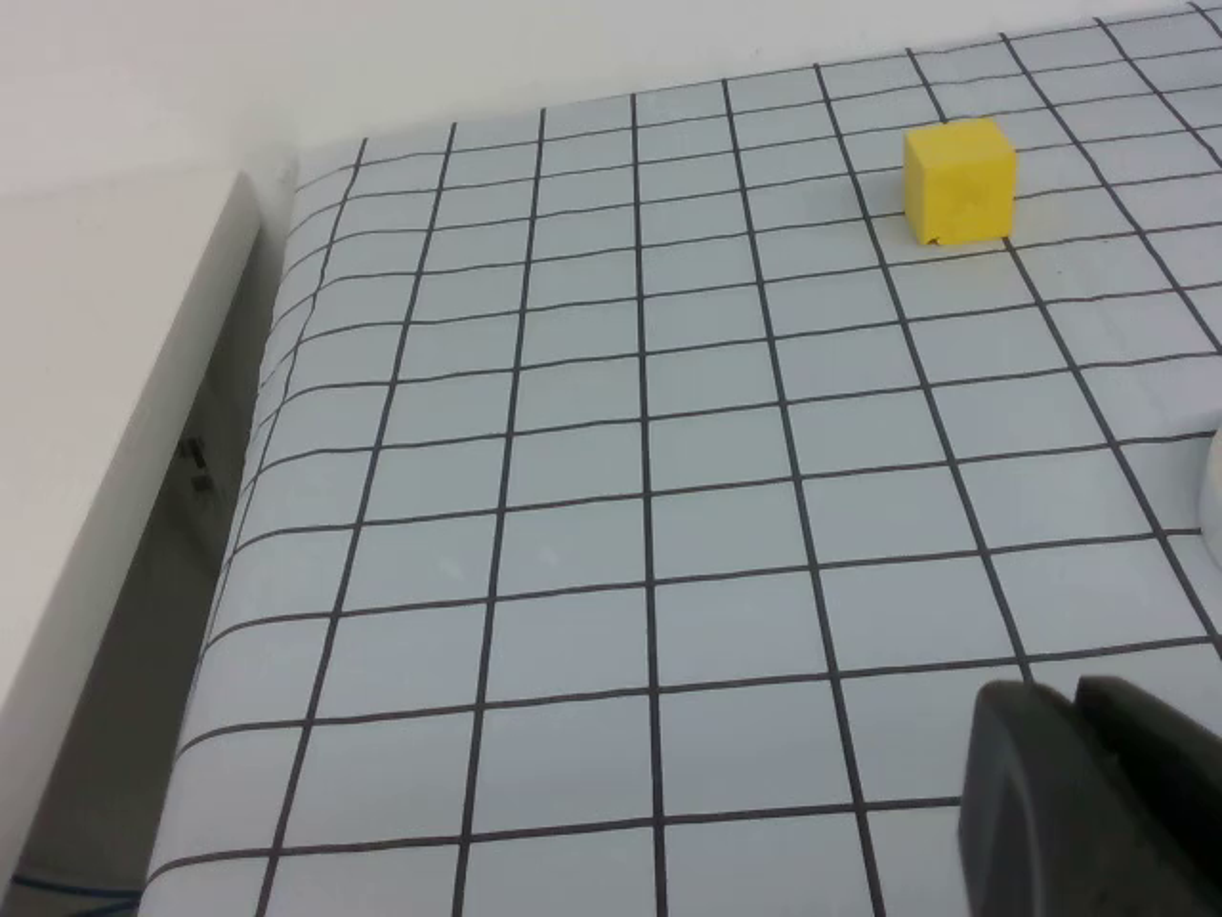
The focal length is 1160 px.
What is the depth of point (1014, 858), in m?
0.097
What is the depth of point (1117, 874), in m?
0.079
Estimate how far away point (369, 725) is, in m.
0.317
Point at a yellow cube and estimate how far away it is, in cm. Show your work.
Location: (961, 163)
Edge pixels: (960, 121), (960, 243)
Size in the image = 243 - 121 = 122 px
Actual size ≈ 4.9 cm
Depth = focal length · actual size / size in the image = 1160 · 4.9 / 122 = 46.6 cm
